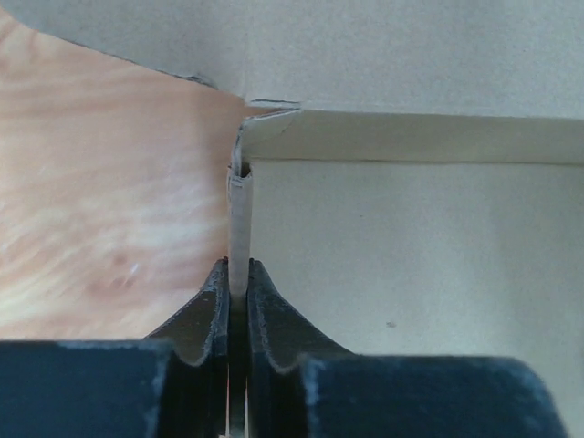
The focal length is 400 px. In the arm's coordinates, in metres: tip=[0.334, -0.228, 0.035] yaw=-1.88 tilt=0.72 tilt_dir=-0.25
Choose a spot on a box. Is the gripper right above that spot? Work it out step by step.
Box: at (425, 178)
Where the gripper would land: (242, 254)
Error right in the picture ≈ 0.075 m
Error up in the picture ≈ 0.034 m
Picture right, in the arm's axes = (cos(yaw), sin(yaw)) = (cos(-1.88), sin(-1.88)) = (-0.304, -0.953)
Picture up, in the arm's axes = (-sin(yaw), cos(yaw)) = (0.953, -0.304)
Move = error right * picture right + error up * picture up = 0.075 * (-0.304, -0.953) + 0.034 * (0.953, -0.304) = (0.010, -0.082) m
Target = tip + move = (0.334, -0.228) + (0.010, -0.082) = (0.344, -0.310) m
Distance to move = sqrt(0.010^2 + (-0.082)^2) = 0.083 m
Lined up (within 0.02 m)? 0.083 >= 0.02, so no
